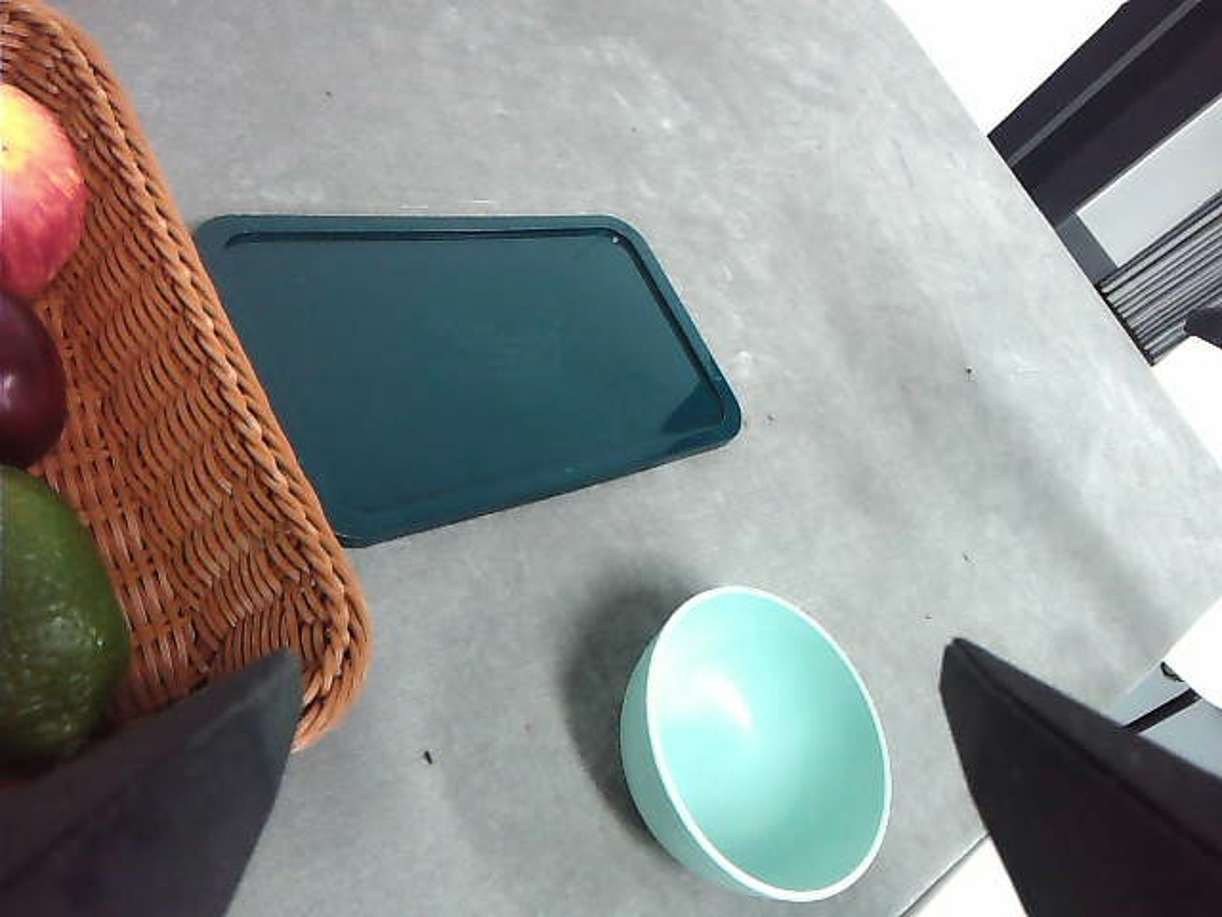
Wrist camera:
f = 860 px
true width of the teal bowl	120 millimetres
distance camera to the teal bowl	385 millimetres
